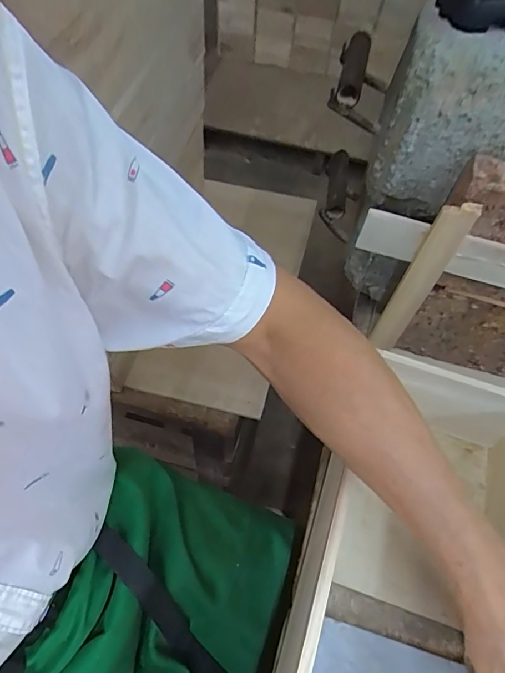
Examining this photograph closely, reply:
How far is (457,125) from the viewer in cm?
37.0

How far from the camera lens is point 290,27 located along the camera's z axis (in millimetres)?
2226

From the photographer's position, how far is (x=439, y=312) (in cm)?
46.0

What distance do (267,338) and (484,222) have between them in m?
0.211

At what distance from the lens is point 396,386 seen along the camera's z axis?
27.5 cm

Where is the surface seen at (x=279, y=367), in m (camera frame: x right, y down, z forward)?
(0.018, 0.025, 0.288)

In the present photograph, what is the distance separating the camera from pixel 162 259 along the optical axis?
0.757ft

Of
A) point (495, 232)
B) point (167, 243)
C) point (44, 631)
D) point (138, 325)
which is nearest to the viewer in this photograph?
point (167, 243)

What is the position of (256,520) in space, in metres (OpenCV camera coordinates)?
(0.005, 0.224, 0.476)

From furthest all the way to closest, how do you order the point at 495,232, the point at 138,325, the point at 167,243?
the point at 495,232, the point at 138,325, the point at 167,243

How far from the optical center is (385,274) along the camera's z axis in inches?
19.91

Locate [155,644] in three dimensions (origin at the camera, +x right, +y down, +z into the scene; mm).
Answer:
(-92, 292, 349)

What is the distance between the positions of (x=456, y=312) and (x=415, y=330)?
48 mm

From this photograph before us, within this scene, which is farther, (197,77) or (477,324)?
(197,77)

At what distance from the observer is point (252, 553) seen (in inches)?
17.19

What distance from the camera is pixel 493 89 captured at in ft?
1.166

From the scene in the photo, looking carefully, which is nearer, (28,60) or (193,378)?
(28,60)

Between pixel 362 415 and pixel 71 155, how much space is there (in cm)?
20.3

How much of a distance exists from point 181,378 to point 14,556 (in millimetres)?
508

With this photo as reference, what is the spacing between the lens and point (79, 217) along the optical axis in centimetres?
20.9

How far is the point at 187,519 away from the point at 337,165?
1.551 feet

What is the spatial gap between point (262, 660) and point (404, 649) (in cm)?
20.0
